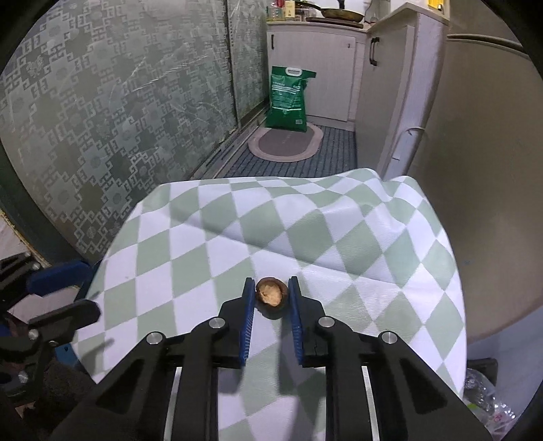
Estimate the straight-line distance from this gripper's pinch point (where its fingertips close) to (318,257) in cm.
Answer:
3.6

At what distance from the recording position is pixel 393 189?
17.9cm

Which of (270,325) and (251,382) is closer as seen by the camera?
(251,382)

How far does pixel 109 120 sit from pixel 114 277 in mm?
433

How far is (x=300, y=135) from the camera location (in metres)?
1.169

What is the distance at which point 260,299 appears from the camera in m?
0.116

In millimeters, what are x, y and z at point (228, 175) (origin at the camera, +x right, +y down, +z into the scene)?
(-196, -243, 928)

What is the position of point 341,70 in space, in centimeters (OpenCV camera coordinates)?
(42.3, -94.8, 92.9)

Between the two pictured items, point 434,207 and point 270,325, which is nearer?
point 270,325

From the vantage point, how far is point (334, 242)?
14.1 centimetres

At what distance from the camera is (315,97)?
1.133 meters

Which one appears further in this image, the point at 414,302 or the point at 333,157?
the point at 333,157

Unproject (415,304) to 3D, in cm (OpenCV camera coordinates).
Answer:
(9.5, 5.0, 10.7)

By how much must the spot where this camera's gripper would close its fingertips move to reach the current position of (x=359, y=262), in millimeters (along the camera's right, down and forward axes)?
(59, -13, 3)

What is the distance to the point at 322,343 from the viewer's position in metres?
0.071

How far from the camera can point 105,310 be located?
10.6cm

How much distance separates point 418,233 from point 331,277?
8.2cm

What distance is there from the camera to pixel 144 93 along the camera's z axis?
388 mm

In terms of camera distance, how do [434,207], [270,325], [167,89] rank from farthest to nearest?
[167,89], [434,207], [270,325]

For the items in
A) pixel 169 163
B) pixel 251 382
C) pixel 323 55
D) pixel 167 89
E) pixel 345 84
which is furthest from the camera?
pixel 345 84

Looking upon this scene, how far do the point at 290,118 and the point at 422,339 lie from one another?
129.8cm

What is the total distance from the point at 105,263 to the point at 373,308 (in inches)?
7.99

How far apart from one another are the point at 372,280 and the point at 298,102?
1.260 metres

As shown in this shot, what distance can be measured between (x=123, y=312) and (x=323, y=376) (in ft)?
0.444

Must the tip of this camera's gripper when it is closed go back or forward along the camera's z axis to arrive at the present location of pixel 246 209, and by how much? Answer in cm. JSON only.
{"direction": "forward", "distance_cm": 2.9}

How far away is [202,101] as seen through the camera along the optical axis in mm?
646

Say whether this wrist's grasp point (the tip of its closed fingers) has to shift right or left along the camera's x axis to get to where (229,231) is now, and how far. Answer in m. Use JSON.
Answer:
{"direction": "left", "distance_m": 0.032}
